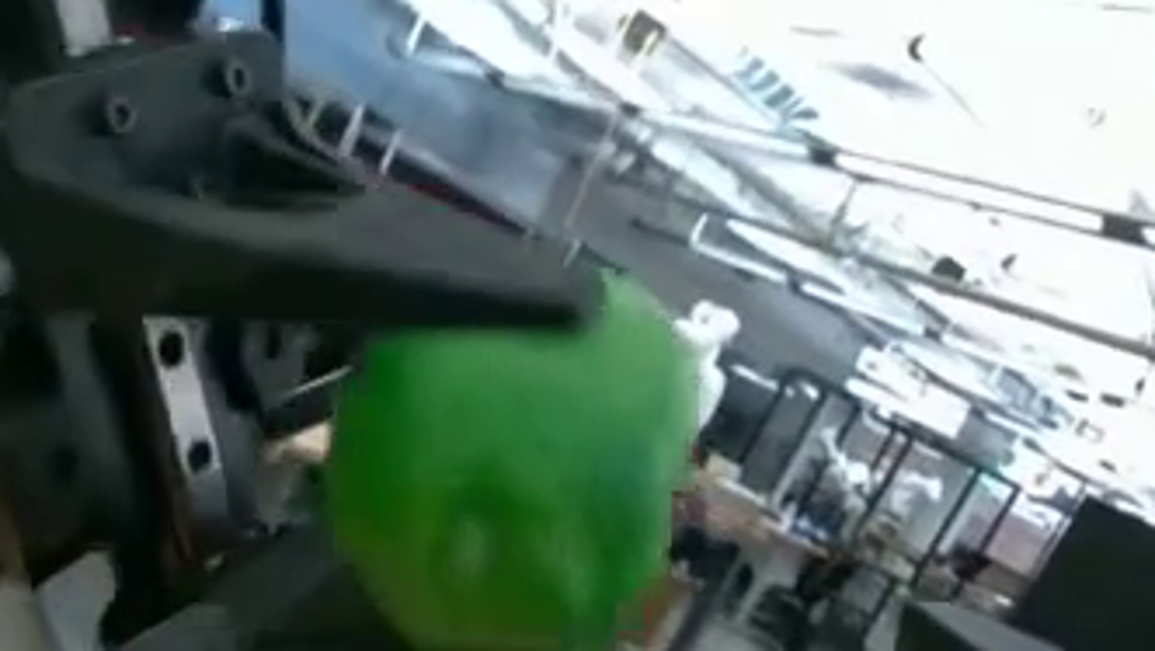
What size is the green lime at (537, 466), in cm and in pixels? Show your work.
True span ≈ 4.5 cm
Edges: (328, 466), (687, 466)
Span in pixels = 687 − 328 = 359 px
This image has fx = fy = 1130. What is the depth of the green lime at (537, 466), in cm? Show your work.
Depth = focal length × true span ÷ span in pixels = 1130 × 4.5 ÷ 359 = 14.2 cm
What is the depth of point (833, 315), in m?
5.302
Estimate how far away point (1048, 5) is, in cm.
405.2
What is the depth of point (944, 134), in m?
4.965
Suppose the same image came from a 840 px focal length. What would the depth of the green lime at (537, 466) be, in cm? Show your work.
Depth = focal length × true span ÷ span in pixels = 840 × 4.5 ÷ 359 = 10.5 cm
